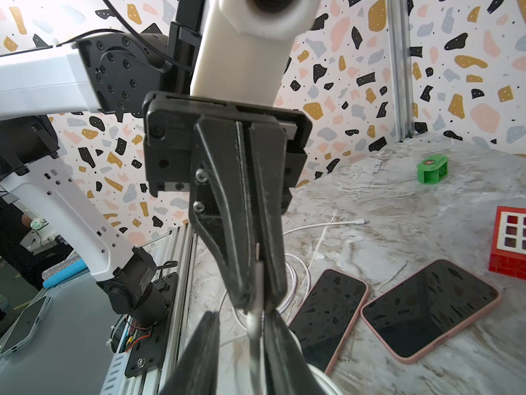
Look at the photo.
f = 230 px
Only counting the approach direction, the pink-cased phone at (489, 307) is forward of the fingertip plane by 0.119 metres.
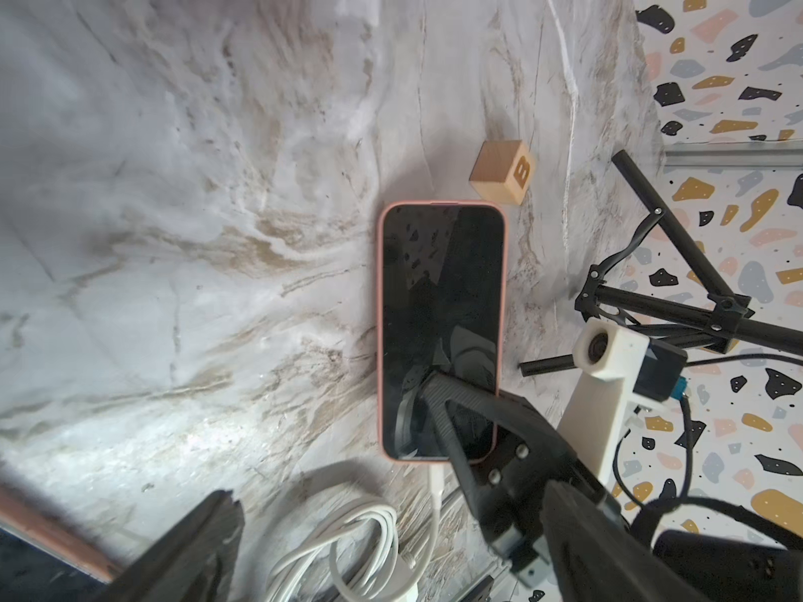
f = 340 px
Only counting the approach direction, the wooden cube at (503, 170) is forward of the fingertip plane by 0.179 metres.
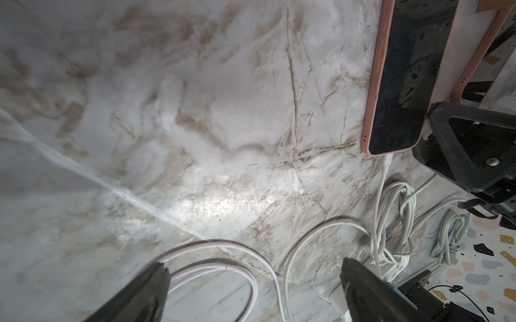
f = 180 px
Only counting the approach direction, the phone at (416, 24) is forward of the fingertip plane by 0.136 metres.
